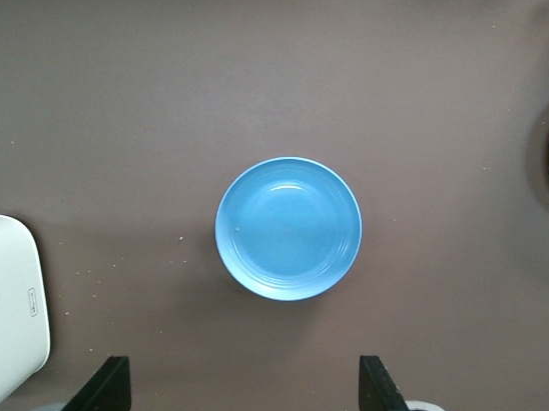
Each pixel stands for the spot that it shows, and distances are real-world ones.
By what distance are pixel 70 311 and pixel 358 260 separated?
1.380 ft

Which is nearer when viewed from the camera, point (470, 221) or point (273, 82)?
point (273, 82)

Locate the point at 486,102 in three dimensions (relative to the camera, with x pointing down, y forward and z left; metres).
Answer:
(-0.144, 0.546, -0.296)

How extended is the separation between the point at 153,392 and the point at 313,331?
0.255 metres

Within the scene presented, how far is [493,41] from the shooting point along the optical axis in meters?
0.537

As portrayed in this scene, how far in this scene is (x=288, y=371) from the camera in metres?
0.574

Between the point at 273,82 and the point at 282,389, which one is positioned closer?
the point at 273,82

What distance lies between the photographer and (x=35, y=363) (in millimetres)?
503

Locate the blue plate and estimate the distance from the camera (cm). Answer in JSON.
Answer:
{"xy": [288, 228], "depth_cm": 54.4}

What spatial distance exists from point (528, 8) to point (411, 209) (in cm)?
31.3

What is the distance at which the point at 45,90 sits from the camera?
1.690 ft

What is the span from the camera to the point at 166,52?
0.518m

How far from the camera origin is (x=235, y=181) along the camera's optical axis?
0.513 meters

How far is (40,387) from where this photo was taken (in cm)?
55.7

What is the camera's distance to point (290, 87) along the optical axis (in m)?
0.531

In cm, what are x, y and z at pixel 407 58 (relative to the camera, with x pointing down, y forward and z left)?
(-20.1, 53.4, -18.1)

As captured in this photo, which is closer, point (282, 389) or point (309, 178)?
point (309, 178)

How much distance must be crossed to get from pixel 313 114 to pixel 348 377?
39.3 centimetres
